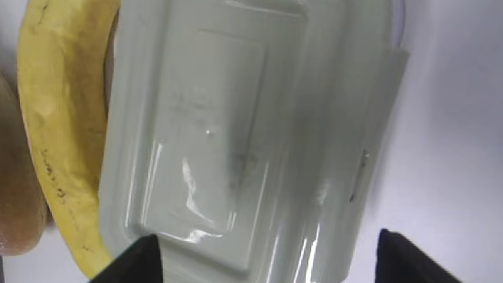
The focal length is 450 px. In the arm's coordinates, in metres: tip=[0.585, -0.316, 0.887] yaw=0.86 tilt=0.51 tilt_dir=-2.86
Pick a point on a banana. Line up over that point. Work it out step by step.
Banana: pixel (74, 4)
Where the gripper would land: (305, 233)
Gap right in the image ≈ -0.125 m
Gap up in the image ≈ 0.089 m
Image right, in the arm's axes = (cos(yaw), sin(yaw)) = (cos(0.86), sin(0.86)) = (0.652, 0.758)
Image up, in the arm's axes = (-sin(yaw), cos(yaw)) = (-0.758, 0.652)
Move = gap right × image right + gap up × image up = -0.125 × (0.652, 0.758) + 0.089 × (-0.758, 0.652) = (-0.149, -0.037) m
Goal = tip + move = (0.585, -0.316) + (-0.149, -0.037) = (0.436, -0.353) m
Length of the move = √((-0.149)² + (-0.037)²) = 0.154 m
Lined up before moving (within 0.02 m)? 0.154 ≥ 0.02, so no
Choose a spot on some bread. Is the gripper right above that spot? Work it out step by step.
Bread: pixel (11, 201)
Where the gripper would land: (305, 233)
Gap right in the image ≈ -0.177 m
Gap up in the image ≈ -0.009 m (measured in the arm's xy plane; from this camera angle, the point appears above the landing spot)
Image right, in the arm's axes = (cos(yaw), sin(yaw)) = (cos(0.86), sin(0.86)) = (0.652, 0.758)
Image up, in the arm's axes = (-sin(yaw), cos(yaw)) = (-0.758, 0.652)
Move = gap right × image right + gap up × image up = -0.177 × (0.652, 0.758) + (-0.009) × (-0.758, 0.652) = (-0.109, -0.140) m
Goal = tip + move = (0.585, -0.316) + (-0.109, -0.140) = (0.476, -0.456) m
Length of the move = √((-0.109)² + (-0.140)²) = 0.177 m
Lined up (within 0.02 m)? 0.177 ≥ 0.02, so no
